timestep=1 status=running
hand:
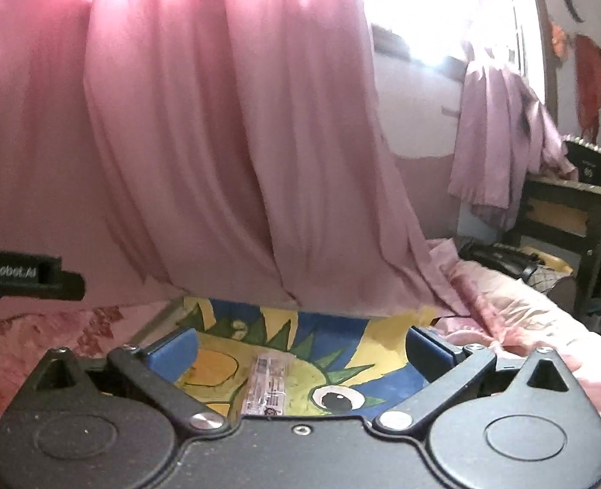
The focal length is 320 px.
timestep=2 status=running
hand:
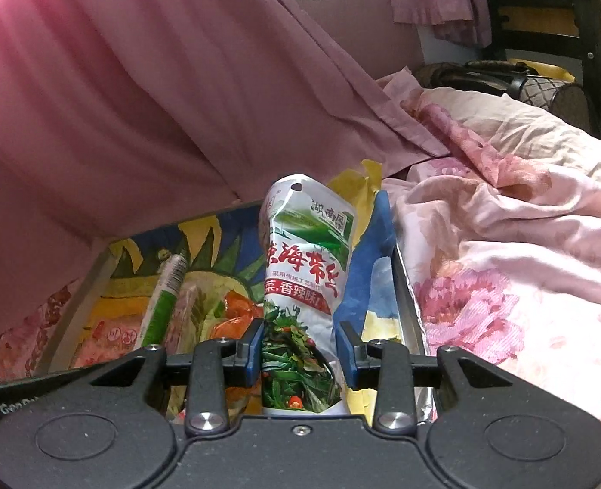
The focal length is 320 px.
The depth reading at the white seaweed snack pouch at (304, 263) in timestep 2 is 14.6 cm.
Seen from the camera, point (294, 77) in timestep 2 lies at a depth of 46.6 cm.
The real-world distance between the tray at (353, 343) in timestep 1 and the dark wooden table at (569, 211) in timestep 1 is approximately 73.3 cm.
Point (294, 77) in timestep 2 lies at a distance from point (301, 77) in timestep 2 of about 1.4 cm.
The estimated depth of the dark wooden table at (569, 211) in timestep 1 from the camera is 64.3 cm.
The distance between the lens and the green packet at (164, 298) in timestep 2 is 20.1 cm.
